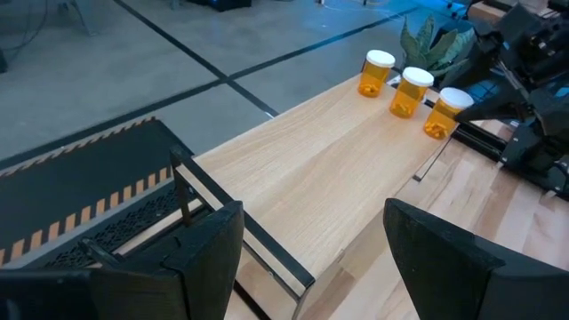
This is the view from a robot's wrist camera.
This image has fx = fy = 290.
Query: Hit the orange medicine bottle @ (455, 100) sideways toward the nearest side edge of the frame. Which way is that, right or left?
Result: Right
Query: If this picture were projected onto a screen, which side would the orange medicine bottle @ (455, 100) be on for the audience in front: right or left?
Result: Right
